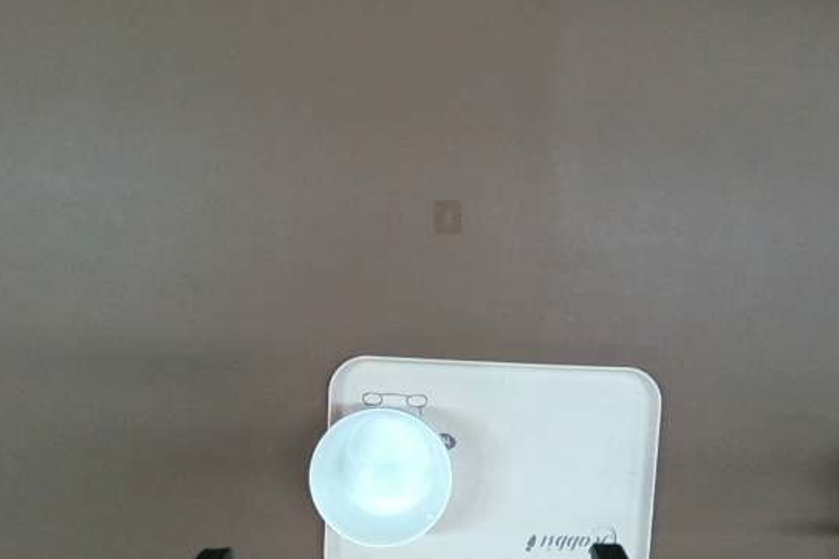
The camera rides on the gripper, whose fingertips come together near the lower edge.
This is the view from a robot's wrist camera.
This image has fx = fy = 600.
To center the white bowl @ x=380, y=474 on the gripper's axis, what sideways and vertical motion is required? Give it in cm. In gripper coordinates, pointing the fingers straight at the white bowl @ x=380, y=474 calls for a shift of 5.7 cm to the left and 10.1 cm down.
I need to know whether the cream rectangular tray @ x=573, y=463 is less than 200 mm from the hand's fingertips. Nope.
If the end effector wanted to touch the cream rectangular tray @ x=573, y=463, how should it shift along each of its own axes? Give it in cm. It's 12.2 cm to the right, 9.8 cm down and 39.2 cm forward.
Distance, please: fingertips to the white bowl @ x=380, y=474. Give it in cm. It's 38.8 cm.
